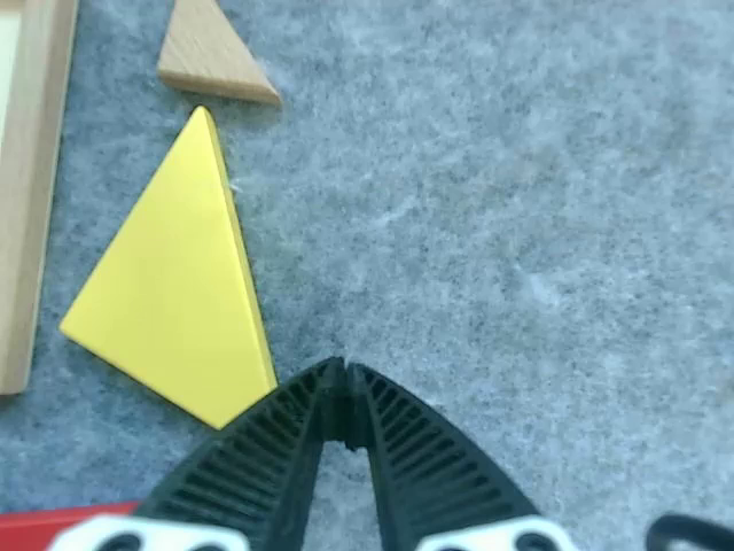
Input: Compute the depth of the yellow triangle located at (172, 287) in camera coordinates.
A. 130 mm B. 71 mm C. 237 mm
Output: A. 130 mm
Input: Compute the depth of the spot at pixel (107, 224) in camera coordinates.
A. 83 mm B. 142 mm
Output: B. 142 mm
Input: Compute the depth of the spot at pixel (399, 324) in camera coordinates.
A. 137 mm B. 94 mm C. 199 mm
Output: A. 137 mm
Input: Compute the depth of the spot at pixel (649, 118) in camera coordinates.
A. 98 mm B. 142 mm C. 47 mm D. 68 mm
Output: B. 142 mm
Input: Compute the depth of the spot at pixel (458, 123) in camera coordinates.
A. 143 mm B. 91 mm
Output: A. 143 mm
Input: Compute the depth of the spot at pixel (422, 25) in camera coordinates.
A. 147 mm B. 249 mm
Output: A. 147 mm
